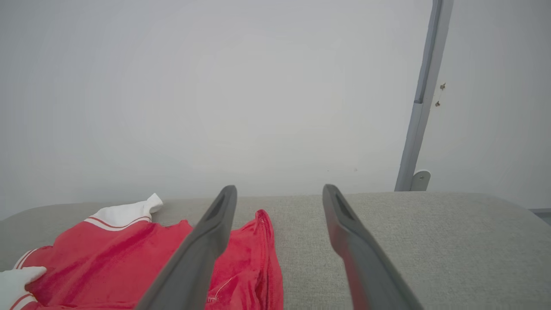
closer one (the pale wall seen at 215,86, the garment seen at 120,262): The garment.
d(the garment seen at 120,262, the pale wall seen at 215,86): 360 millimetres.
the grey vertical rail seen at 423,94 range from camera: 484 millimetres.
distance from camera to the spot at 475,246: 263 millimetres.
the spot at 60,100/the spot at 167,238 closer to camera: The spot at 167,238.
